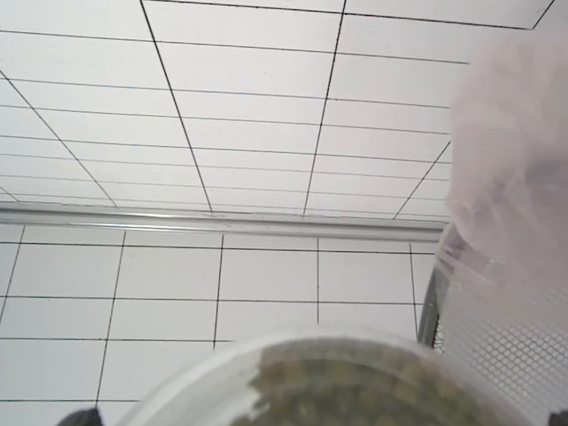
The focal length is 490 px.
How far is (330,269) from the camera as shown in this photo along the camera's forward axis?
86.8 cm

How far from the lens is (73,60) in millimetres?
474

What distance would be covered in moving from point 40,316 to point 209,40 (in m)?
0.598

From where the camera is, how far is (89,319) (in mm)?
844

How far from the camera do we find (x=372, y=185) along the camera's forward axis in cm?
72.4

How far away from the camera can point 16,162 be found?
2.351ft

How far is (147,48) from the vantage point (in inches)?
17.66

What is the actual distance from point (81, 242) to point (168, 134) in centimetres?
36.1

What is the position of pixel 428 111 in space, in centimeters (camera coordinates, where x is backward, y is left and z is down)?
(-51.6, -15.8, -10.4)

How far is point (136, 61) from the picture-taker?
1.531ft

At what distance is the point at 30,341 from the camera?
0.833 metres

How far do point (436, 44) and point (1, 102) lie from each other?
0.464 meters

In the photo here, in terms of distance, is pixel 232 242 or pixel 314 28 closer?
pixel 314 28

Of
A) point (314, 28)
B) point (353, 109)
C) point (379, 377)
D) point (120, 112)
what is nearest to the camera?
point (379, 377)

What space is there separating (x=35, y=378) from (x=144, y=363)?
0.160m

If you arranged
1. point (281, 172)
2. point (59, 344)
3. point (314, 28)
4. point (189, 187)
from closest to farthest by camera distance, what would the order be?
point (314, 28) < point (281, 172) < point (189, 187) < point (59, 344)

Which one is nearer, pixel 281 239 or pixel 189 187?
pixel 189 187

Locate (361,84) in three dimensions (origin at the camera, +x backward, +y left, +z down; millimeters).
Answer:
(-481, -78, -121)

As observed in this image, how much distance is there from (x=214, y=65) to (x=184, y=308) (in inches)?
18.95

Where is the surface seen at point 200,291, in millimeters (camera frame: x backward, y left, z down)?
(-858, 136, 116)

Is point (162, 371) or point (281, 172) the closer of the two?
point (281, 172)

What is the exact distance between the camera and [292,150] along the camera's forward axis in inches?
24.88

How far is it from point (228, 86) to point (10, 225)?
1.898 ft
